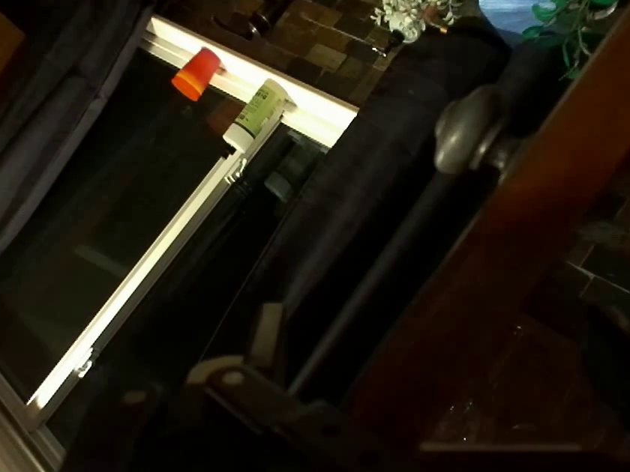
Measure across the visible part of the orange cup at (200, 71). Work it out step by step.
Physical size ≈ 13.1 cm
Opposite edges: (181, 93), (215, 55)
Apparent size = sqrt((215 - 181)^2 + (93 - 55)^2) = 51 px
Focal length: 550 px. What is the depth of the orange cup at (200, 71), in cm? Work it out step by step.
Depth = focal length * physical size / apparent size = 550 * 13.1 / 51 = 141.3 cm
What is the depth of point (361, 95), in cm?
118.5
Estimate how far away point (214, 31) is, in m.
1.417
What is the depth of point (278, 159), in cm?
145.0
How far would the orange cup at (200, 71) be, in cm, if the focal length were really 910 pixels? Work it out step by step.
Depth = focal length * physical size / apparent size = 910 * 13.1 / 51 = 233.7 cm
